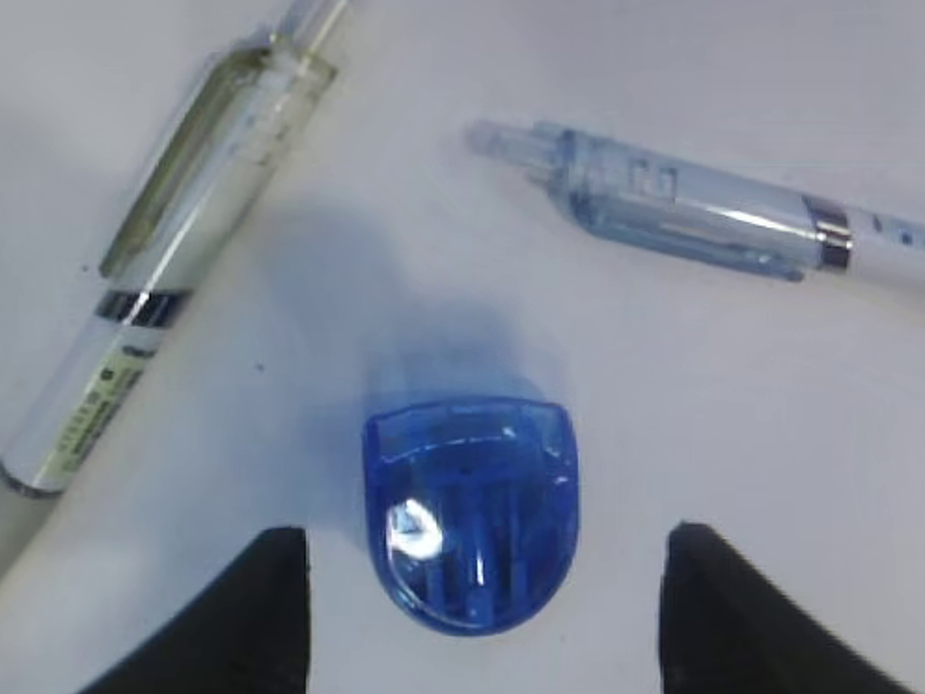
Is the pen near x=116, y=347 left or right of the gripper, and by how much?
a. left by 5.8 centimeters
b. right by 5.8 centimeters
a.
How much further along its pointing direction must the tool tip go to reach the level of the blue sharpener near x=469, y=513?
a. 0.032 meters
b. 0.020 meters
a.
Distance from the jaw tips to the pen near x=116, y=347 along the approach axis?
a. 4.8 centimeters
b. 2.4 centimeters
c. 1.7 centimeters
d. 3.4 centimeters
d.
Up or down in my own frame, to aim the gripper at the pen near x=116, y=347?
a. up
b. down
a.
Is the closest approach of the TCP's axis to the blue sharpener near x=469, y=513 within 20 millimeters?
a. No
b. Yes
b.
